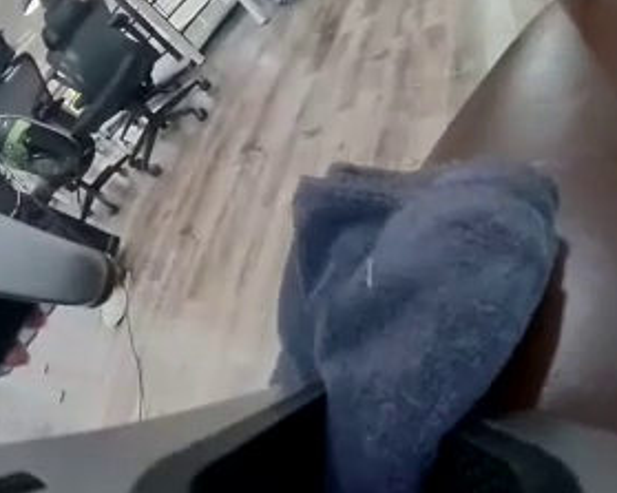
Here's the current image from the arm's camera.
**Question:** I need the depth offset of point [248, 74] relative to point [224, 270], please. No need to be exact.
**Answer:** ~65cm

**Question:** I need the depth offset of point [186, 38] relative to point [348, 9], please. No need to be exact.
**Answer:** ~124cm

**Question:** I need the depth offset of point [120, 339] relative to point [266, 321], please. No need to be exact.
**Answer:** ~46cm

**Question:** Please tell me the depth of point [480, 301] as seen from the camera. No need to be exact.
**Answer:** ~7cm

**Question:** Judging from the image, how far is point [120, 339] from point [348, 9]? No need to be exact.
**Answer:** ~168cm

